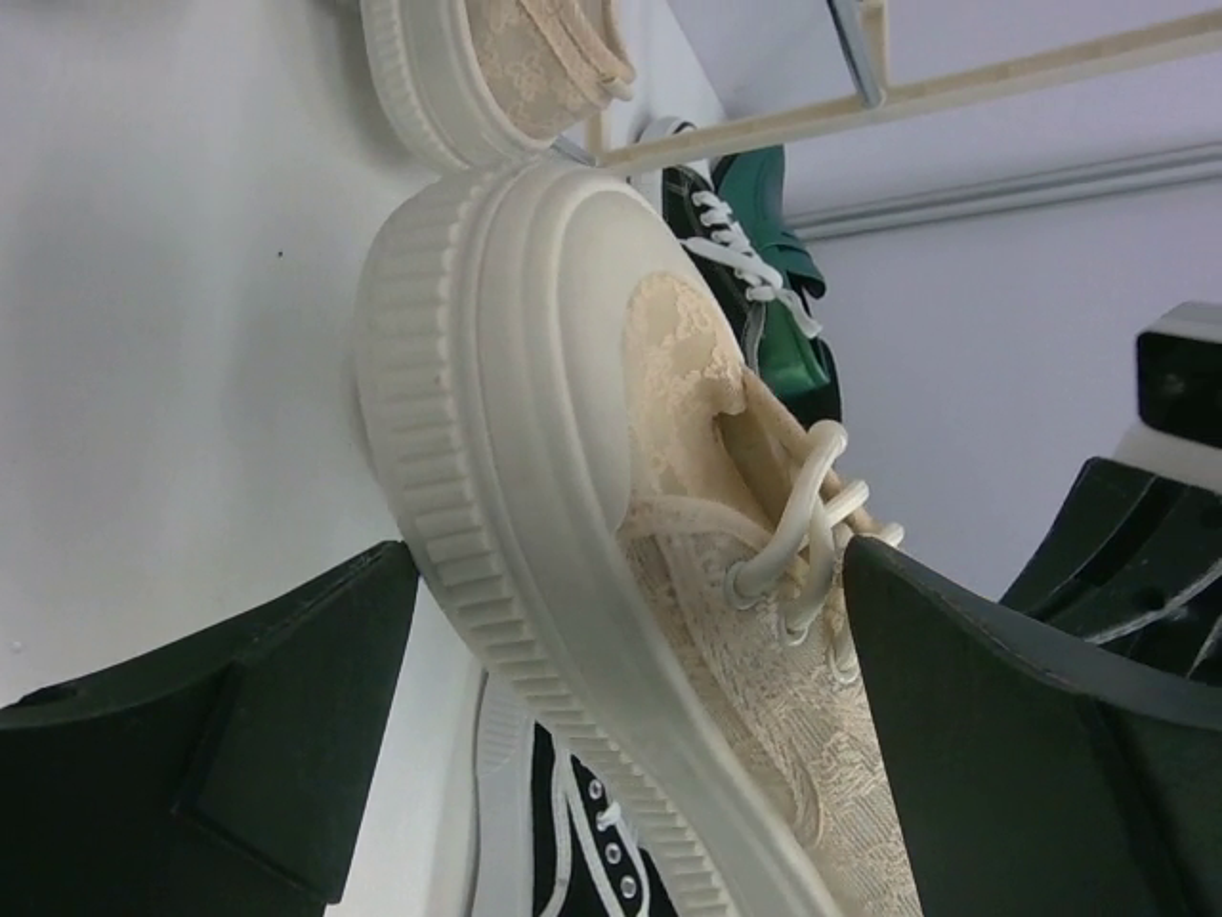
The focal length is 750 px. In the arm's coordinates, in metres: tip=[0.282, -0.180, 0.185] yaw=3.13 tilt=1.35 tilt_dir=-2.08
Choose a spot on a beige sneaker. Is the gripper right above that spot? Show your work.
Beige sneaker: pixel (482, 81)
Where the gripper would land: (121, 562)
Gap right in the picture ~ 0.062 m
Gap up in the picture ~ 0.176 m
Picture right, in the arm's axes = (cos(yaw), sin(yaw)) = (cos(3.13), sin(3.13)) = (-1.000, 0.012)
Picture up, in the arm's axes = (-sin(yaw), cos(yaw)) = (-0.012, -1.000)
Move = gap right * picture right + gap up * picture up = 0.062 * (-1.000, 0.012) + 0.176 * (-0.012, -1.000) = (-0.064, -0.175) m
Target = tip + move = (0.282, -0.180) + (-0.064, -0.175) = (0.218, -0.355) m
Length of the move = sqrt((-0.064)**2 + (-0.175)**2) = 0.186 m
Lined up (within 0.02 m)? 0.186 >= 0.02, so no
